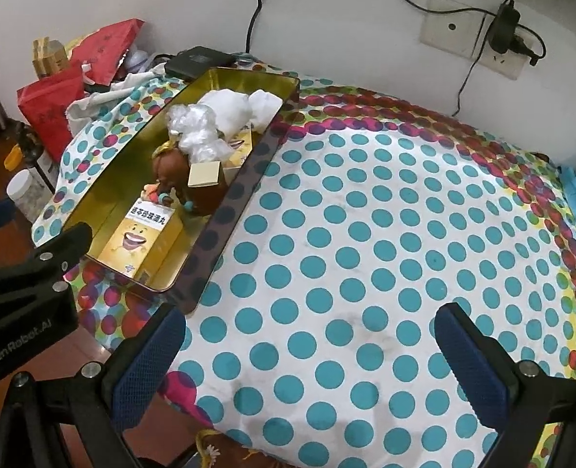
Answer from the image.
depth of the spot at pixel column 381, row 21	36 cm
the spot at pixel column 276, row 143 camera depth	36 cm
Distance (the spot at pixel column 473, row 32, the spot at pixel column 279, row 427)	53 cm
farther item, the spot at pixel column 158, row 106 vs the spot at pixel column 129, row 368	The spot at pixel column 158, row 106
the spot at pixel column 473, row 32 z distance from camera	30 cm
farther from lens, the spot at pixel column 279, row 427 or the spot at pixel column 503, row 358	The spot at pixel column 279, row 427
point-to-point distance the spot at pixel column 276, row 143–the spot at pixel column 129, row 368	33 cm
the spot at pixel column 381, row 21 to the spot at pixel column 503, row 358 dist	48 cm
